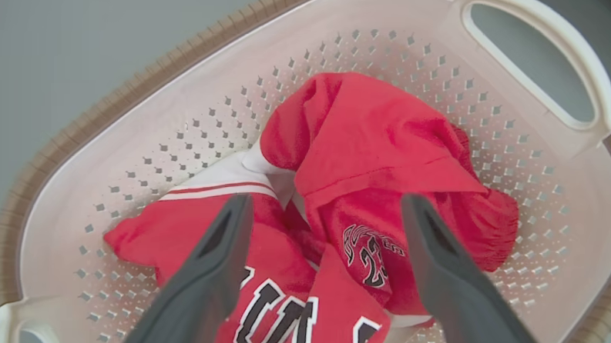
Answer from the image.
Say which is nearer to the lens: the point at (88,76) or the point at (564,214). The point at (564,214).
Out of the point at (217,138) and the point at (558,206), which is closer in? The point at (558,206).
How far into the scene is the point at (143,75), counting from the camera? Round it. About 20 cm.
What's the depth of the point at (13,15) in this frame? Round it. About 42 cm.
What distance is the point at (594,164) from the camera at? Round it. About 19 cm.
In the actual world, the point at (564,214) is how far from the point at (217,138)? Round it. About 23 cm.
